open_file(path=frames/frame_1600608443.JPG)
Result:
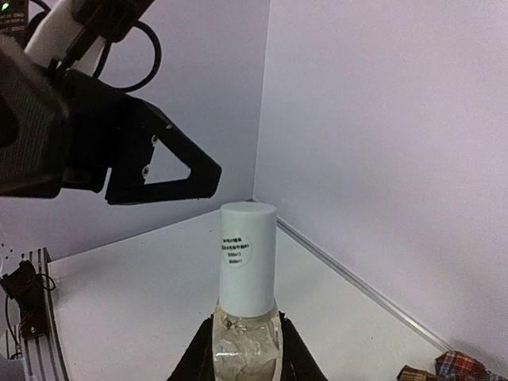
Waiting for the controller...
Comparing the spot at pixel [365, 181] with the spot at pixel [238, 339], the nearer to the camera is the spot at pixel [238, 339].
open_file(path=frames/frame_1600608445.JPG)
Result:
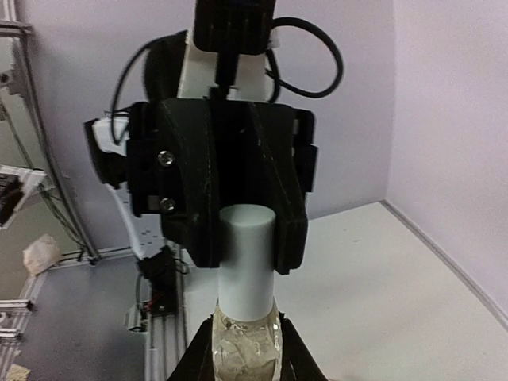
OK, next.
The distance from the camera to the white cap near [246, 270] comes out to 70 mm.
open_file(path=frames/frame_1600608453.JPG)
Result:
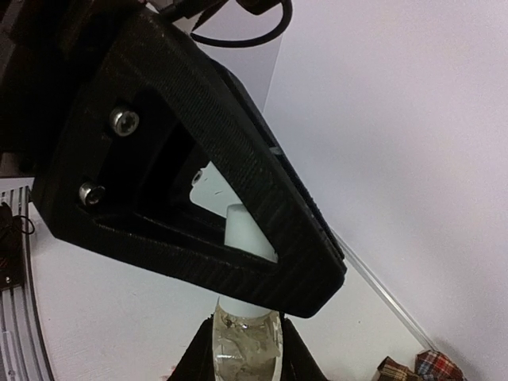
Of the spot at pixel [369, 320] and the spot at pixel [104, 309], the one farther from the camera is the spot at pixel [369, 320].
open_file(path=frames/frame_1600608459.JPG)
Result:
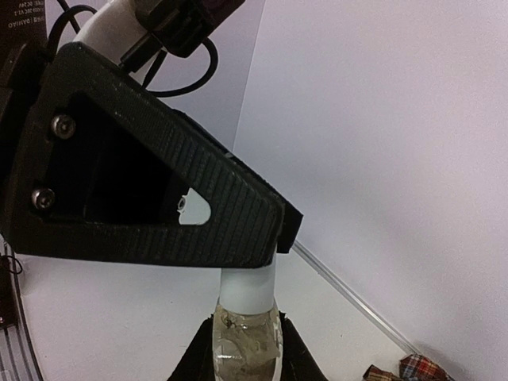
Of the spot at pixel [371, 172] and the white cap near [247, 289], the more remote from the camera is the spot at pixel [371, 172].
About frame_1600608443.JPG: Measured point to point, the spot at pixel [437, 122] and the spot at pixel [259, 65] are 570 mm apart.
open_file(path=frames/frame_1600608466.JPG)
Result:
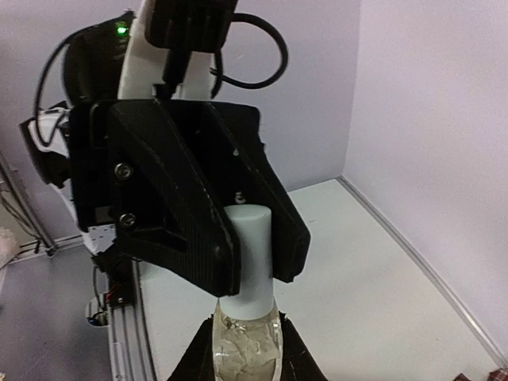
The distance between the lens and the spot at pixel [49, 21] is 415 mm.
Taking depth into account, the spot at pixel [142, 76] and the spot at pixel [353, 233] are 758 mm apart.
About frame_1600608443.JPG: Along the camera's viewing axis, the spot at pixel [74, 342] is 443 mm out.
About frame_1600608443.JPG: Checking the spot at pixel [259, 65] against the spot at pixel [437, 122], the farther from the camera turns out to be the spot at pixel [259, 65].
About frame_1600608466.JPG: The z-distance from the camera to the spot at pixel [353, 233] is 756 mm.
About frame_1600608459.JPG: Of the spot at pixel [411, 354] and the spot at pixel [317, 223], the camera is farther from the spot at pixel [317, 223].
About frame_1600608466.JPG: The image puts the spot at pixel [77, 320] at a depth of 556 mm.
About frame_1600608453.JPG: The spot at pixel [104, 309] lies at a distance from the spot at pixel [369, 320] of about 565 mm.
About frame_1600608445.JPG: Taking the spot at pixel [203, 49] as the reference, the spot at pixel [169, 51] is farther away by 73 mm.
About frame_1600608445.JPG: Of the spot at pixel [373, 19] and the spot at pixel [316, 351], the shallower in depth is the spot at pixel [316, 351].
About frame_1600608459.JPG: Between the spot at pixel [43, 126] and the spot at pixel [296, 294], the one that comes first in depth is the spot at pixel [43, 126].
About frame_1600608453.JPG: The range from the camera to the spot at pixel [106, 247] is 66 mm.
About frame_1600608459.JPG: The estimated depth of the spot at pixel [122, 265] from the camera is 597 mm.
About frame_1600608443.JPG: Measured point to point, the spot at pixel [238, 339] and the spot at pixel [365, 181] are 641 mm apart.
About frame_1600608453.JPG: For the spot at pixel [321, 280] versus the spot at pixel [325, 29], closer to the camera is the spot at pixel [321, 280].
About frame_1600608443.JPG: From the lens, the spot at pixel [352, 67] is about 583 mm away.
